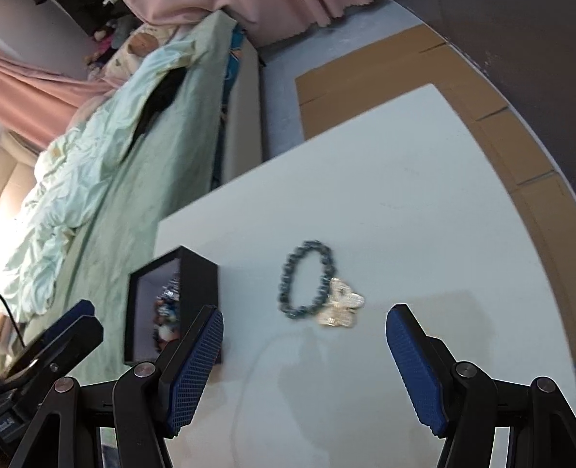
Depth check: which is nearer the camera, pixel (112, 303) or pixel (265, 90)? That would be pixel (112, 303).
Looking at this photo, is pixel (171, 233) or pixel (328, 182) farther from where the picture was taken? Pixel (171, 233) is the farther one.
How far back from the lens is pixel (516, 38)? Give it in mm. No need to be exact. 431mm from the camera.
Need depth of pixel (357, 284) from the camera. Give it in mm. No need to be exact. I'd estimate 236mm.
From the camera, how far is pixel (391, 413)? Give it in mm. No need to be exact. The camera is 175mm from pixel (391, 413).
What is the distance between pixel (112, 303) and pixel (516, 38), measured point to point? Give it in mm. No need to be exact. Looks like 1025mm.
